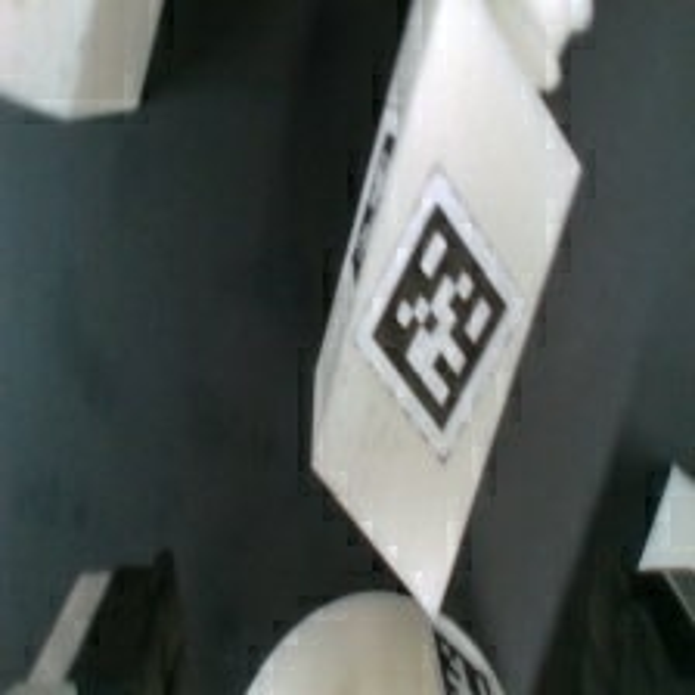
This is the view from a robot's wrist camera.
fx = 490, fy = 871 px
the surface at (668, 488) z distance from camera: 14.7cm.
nearer item, the surface at (401, 473) vs the surface at (305, 426): The surface at (401, 473).
nearest to cam (the surface at (333, 364)|the surface at (423, 656)): The surface at (333, 364).
nearest pick (the surface at (445, 274), the surface at (193, 271)): The surface at (445, 274).
